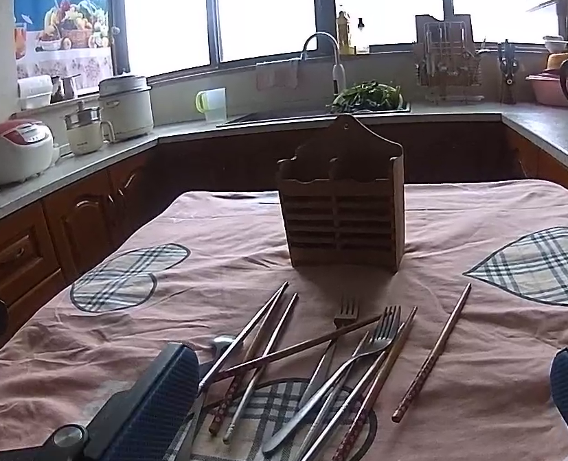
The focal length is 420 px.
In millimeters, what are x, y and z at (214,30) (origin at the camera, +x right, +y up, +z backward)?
(-458, 1172, -2306)

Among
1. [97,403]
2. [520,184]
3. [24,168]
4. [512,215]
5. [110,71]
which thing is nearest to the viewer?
[97,403]

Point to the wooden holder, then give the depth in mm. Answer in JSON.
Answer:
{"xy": [343, 210], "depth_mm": 507}

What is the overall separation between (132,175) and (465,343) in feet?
5.127

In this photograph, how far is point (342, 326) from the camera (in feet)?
1.371

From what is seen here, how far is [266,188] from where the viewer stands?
1.748m

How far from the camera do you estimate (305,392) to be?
0.333 meters

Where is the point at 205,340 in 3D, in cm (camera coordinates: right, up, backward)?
(-8.4, -11.2, -42.3)

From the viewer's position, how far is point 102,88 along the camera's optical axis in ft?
6.015

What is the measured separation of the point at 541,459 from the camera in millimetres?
213

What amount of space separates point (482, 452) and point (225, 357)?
243 millimetres

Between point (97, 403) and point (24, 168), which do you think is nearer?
point (97, 403)

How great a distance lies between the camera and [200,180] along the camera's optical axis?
1.819 metres

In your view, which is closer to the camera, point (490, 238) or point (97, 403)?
point (97, 403)

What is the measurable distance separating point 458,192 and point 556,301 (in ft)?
1.337

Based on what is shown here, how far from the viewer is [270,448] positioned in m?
0.283

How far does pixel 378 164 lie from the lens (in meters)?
0.522

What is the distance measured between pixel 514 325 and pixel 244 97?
2052mm
